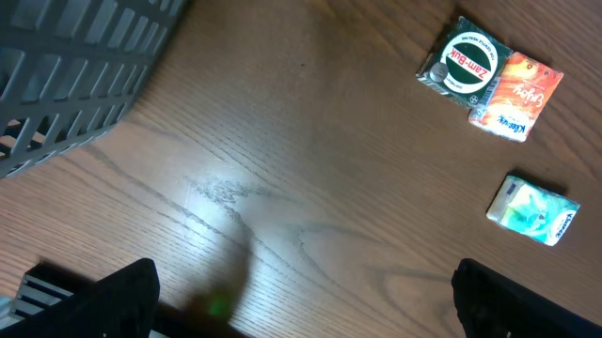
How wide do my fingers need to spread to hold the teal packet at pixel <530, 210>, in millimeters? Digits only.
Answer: 51
